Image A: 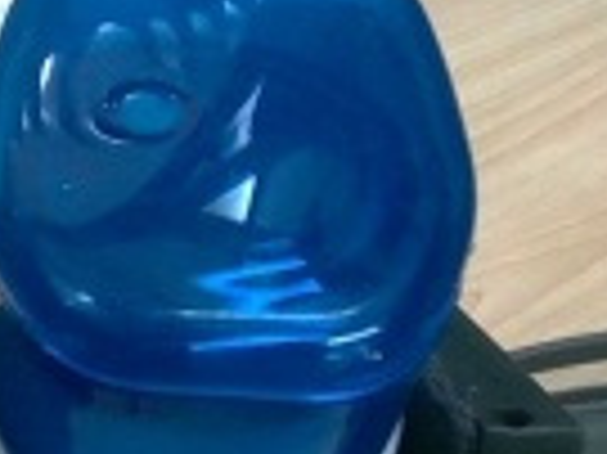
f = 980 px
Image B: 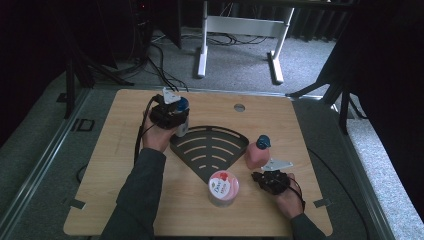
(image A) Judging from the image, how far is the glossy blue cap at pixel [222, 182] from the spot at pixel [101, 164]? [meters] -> about 0.009 meters
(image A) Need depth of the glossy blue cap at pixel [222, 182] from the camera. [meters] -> about 0.075 meters
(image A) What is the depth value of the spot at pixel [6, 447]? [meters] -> about 0.077 meters
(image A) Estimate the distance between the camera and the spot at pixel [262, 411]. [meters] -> about 0.071 meters
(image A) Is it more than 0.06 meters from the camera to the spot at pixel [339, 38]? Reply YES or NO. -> YES
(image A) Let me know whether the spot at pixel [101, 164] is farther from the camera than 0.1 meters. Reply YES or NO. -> NO
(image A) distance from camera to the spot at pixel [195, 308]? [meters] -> about 0.069 meters
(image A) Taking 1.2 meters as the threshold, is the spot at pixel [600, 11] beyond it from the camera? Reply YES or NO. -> NO
